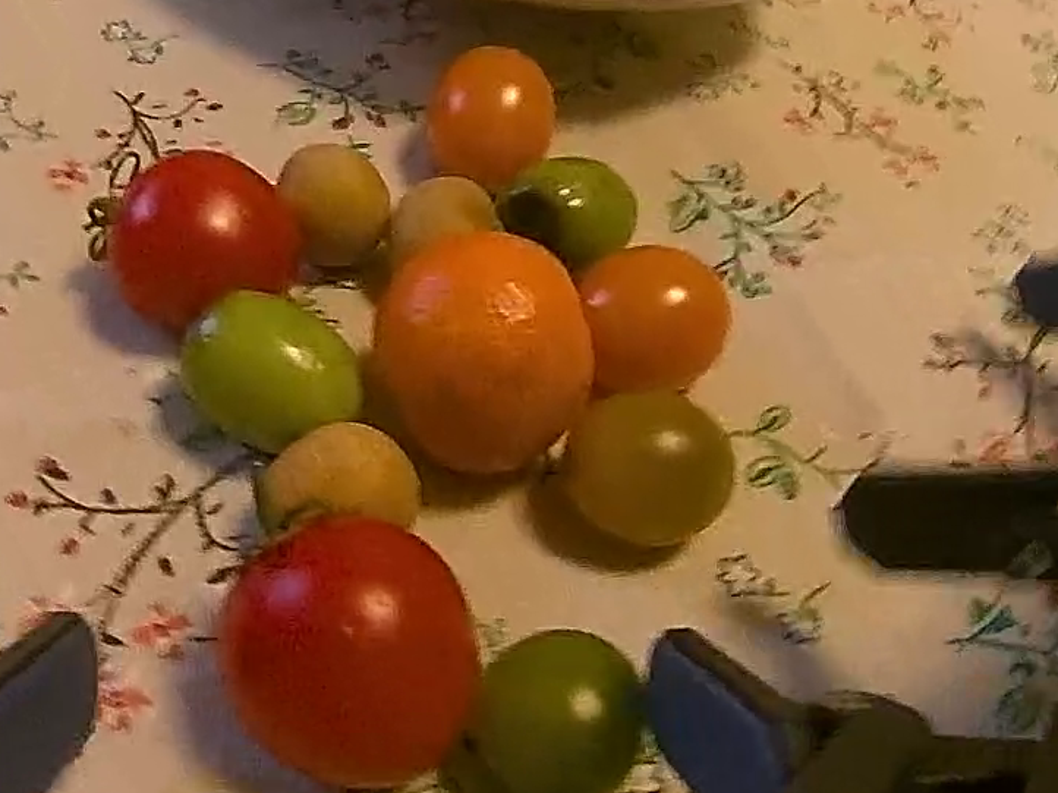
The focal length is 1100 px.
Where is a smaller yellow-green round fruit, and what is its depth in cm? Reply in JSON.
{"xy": [342, 466], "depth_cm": 17.4}
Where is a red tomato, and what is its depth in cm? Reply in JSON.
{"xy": [349, 638], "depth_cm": 14.2}
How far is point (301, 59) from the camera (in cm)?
28.1
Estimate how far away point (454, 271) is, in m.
0.185
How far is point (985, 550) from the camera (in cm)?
14.3
